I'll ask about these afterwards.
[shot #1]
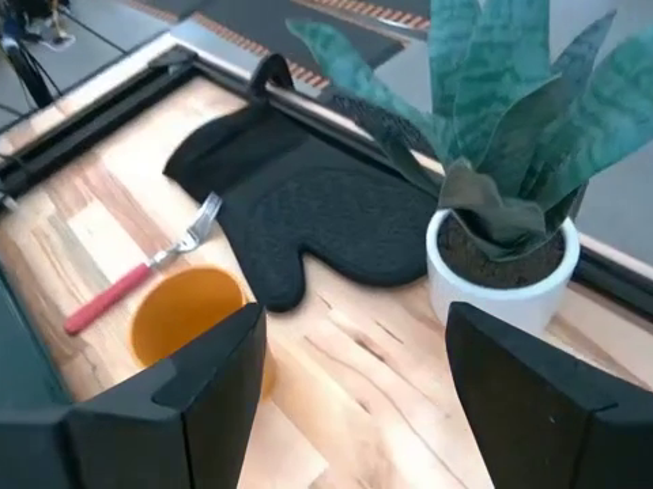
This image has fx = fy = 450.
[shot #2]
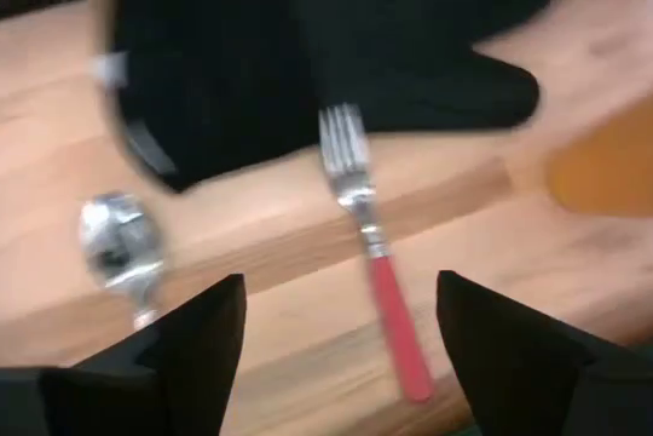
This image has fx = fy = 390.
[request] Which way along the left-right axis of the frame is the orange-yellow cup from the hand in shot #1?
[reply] Left
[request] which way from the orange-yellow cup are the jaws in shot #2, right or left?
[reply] Left
